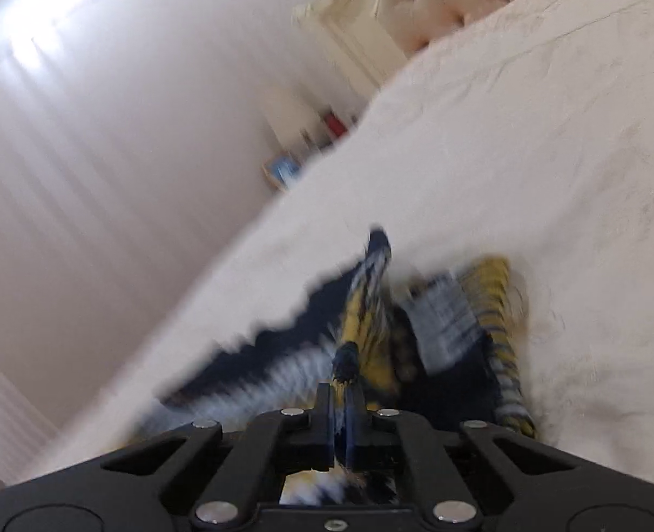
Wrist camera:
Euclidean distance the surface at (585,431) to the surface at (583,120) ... 302 mm
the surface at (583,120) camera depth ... 302 mm
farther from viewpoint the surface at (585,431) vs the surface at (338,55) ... The surface at (338,55)
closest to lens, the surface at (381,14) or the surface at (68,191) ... The surface at (381,14)
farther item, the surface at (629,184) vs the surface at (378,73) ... The surface at (378,73)
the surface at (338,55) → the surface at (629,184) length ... 1235 mm
